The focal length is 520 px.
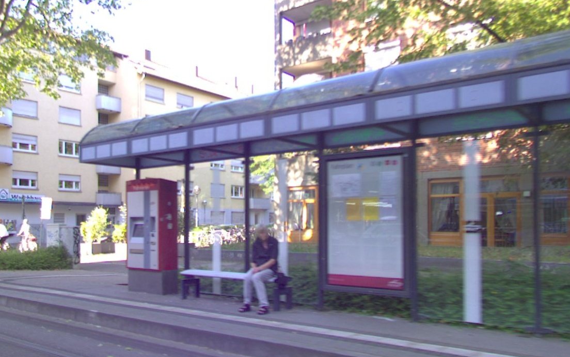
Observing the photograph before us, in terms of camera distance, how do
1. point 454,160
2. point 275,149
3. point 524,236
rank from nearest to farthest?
point 275,149 → point 524,236 → point 454,160

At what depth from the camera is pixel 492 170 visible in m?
6.43

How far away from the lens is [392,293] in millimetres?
6785

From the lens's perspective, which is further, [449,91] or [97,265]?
[97,265]

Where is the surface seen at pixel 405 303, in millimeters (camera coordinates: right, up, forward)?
(1642, -1694, 7433)

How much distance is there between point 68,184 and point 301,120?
38688mm

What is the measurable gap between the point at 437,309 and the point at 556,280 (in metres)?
1.64

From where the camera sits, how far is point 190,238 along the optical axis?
8747 millimetres

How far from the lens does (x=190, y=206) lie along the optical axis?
28.8 ft

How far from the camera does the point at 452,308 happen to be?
7013 millimetres

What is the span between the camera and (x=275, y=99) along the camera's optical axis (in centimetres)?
660

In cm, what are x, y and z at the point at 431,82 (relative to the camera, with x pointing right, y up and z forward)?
(141, 91, 546)

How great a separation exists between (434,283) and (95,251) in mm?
19453

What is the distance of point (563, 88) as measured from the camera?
4864 millimetres

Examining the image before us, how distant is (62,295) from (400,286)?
5.74m

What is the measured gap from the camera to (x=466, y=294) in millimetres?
7157

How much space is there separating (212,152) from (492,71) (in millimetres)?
3780

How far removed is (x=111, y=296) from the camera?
8478 mm

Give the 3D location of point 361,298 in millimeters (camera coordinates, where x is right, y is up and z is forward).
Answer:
(1080, -1706, 7701)

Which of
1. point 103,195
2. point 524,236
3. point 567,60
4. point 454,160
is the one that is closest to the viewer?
point 567,60

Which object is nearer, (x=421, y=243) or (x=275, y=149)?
(x=421, y=243)

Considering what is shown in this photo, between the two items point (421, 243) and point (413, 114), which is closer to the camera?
point (413, 114)

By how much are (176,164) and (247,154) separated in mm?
1481
